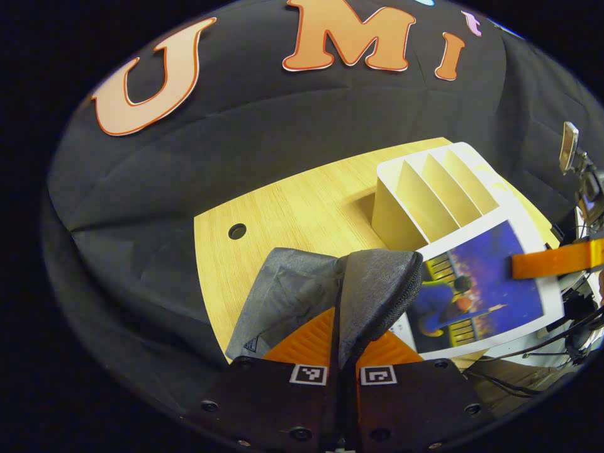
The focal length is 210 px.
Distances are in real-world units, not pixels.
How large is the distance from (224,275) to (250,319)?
163 millimetres

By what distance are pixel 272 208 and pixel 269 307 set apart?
329mm

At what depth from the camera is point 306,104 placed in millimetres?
434

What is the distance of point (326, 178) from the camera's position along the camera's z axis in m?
0.634

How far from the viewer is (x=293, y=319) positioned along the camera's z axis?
0.347 m

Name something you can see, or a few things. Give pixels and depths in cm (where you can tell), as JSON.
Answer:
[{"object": "schoolbag", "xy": [310, 296], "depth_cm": 37.0}, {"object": "bench", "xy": [291, 214], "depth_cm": 56.4}, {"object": "book", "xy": [480, 289]}]

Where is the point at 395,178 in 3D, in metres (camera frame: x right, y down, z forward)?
(0.205, -0.125, 0.403)

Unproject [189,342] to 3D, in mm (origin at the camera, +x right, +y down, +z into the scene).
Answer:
(-511, 532, 613)

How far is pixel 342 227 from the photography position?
1.652ft

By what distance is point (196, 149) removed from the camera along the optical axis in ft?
1.443

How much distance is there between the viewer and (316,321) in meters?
0.114

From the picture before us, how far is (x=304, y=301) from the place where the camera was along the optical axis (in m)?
0.366

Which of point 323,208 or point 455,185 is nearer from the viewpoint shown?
point 455,185

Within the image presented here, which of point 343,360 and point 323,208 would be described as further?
point 323,208

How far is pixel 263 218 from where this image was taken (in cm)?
57.3

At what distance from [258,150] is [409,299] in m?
0.548

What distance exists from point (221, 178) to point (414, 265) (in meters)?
0.585

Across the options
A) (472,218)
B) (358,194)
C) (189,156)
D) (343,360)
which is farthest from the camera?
(358,194)
